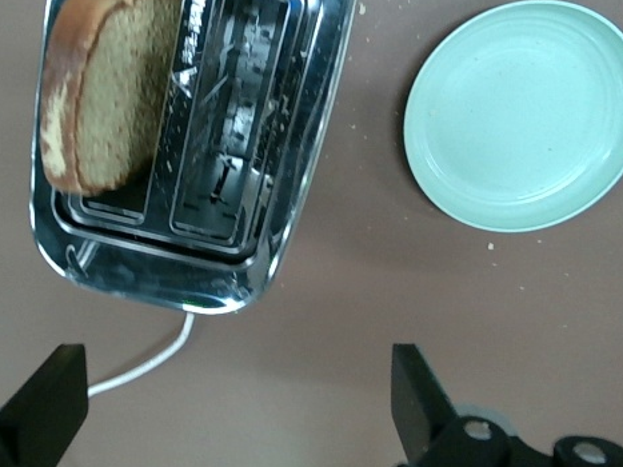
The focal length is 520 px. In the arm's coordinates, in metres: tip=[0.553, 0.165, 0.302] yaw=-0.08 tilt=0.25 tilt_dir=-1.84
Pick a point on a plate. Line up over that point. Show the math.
Plate: pixel (528, 106)
Where the gripper would land: (266, 192)
Gap right in the image ≈ 0.216 m
Gap up in the image ≈ 0.006 m
Image right, in the arm's axes = (cos(yaw), sin(yaw)) = (cos(-0.08), sin(-0.08)) = (0.997, -0.080)
Image up, in the arm's axes = (-sin(yaw), cos(yaw)) = (0.080, 0.997)
Move = gap right × image right + gap up × image up = 0.216 × (0.997, -0.080) + 0.006 × (0.080, 0.997) = (0.216, -0.011) m
Goal = tip + move = (0.553, 0.165) + (0.216, -0.011) = (0.769, 0.154) m
Distance to move = √(0.216² + (-0.011)²) = 0.216 m
Lined up to begin with (within 0.02 m)? 0.216 ≥ 0.02, so no
